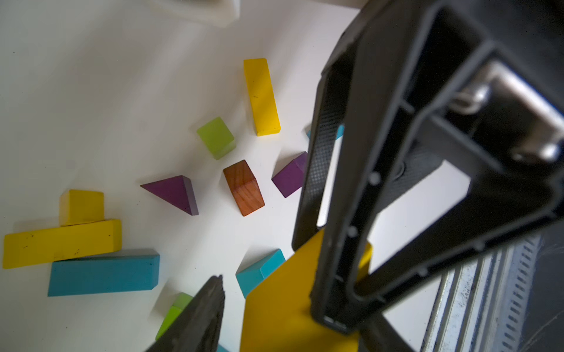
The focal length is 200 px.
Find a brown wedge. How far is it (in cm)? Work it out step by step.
Location: (243, 187)
Edges: (233, 164), (255, 211)
Size in pixels = √((255 − 233)² + (211 − 164)²) = 52 px
Real size ≈ 5.7 cm
Distance = focal length × real size ÷ size in pixels = 200 × 5.7 ÷ 52 = 21.9 cm
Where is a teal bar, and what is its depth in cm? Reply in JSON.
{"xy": [104, 273], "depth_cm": 19.3}
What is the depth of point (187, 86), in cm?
24.1
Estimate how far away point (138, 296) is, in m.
0.21
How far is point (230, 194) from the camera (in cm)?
23.3
